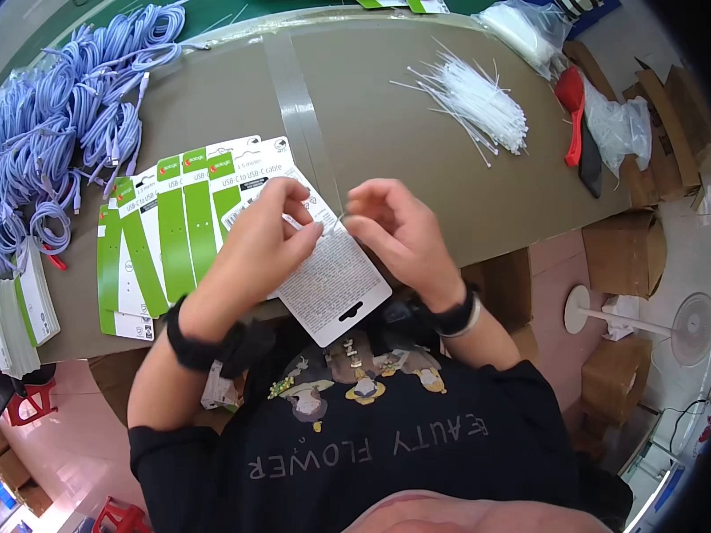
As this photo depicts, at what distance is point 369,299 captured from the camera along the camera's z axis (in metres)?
0.295

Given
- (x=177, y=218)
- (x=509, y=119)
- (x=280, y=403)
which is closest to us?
(x=280, y=403)

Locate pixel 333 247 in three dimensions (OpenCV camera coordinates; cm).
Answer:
(-2.3, -2.0, 28.7)

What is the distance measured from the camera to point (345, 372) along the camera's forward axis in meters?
0.268

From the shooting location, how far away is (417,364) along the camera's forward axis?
264 mm

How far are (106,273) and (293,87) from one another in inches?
13.67

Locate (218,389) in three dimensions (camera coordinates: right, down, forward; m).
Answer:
(-0.416, 0.383, 0.704)

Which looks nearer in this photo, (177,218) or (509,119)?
(177,218)

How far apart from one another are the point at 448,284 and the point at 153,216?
1.107 ft

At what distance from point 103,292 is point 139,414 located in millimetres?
190

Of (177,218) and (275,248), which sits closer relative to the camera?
(275,248)

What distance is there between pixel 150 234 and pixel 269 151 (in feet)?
0.576

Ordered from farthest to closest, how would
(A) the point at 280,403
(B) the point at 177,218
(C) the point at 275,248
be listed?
(B) the point at 177,218, (A) the point at 280,403, (C) the point at 275,248

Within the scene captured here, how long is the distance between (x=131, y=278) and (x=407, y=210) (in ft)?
1.075

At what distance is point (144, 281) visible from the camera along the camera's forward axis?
0.840 ft

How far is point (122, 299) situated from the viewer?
252mm

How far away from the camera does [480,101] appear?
0.314 meters

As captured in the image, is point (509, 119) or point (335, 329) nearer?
point (335, 329)

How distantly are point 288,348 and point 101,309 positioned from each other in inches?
10.96

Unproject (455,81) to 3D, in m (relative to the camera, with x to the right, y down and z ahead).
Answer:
(0.155, -0.268, 0.312)

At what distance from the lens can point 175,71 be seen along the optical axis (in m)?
0.252

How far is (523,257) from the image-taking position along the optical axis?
838 millimetres

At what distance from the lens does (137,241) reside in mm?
254
